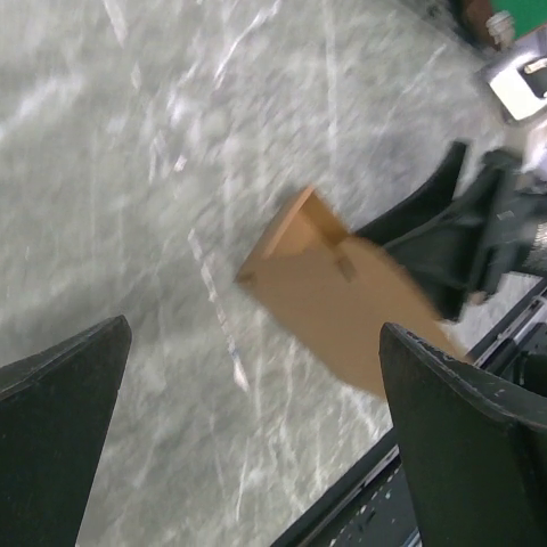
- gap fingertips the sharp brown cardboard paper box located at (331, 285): 4.4 inches.
